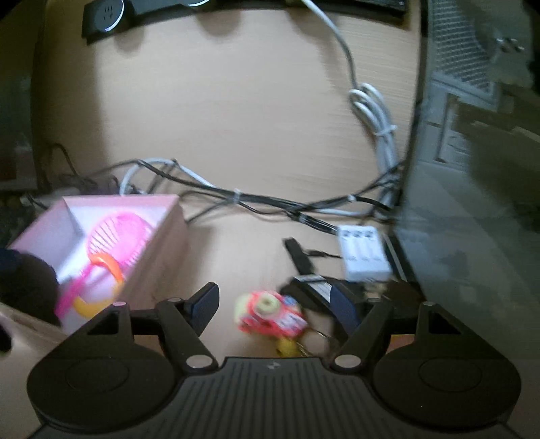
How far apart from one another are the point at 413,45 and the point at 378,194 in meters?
0.222

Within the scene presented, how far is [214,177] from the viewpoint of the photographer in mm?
361

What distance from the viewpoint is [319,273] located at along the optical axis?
0.270 meters

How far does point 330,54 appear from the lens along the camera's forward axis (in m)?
0.260

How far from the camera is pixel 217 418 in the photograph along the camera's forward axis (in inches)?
1.46

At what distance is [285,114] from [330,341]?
27.2 cm

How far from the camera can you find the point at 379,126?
0.273 m

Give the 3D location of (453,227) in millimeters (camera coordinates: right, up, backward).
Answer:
(145, 1, -167)

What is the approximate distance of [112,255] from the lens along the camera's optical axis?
24.1 centimetres

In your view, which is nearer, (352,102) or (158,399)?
(158,399)

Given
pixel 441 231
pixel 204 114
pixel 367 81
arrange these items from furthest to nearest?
pixel 204 114, pixel 367 81, pixel 441 231

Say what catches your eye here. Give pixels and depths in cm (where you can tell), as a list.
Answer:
- pink open box (162, 236): 21.8 cm
- white adapter block (363, 253): 26.7 cm
- pink round slotted scoop (118, 239): 25.4 cm
- orange ring (108, 266)
- tall dark case (473, 202): 15.4 cm
- black stick (299, 254): 27.5 cm

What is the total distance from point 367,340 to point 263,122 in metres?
0.308

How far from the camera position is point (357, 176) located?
34.0 cm

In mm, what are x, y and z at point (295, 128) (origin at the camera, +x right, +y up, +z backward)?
(28, 132, -316)

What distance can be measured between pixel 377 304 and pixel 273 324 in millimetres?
117

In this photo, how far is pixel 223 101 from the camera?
0.305 metres

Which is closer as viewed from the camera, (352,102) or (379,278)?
(379,278)
